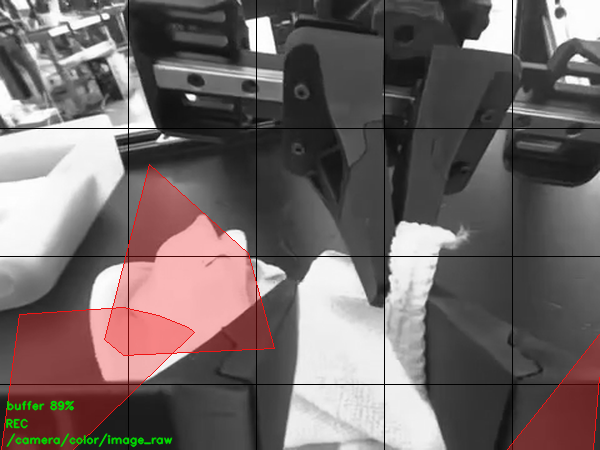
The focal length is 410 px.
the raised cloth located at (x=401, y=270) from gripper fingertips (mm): 17
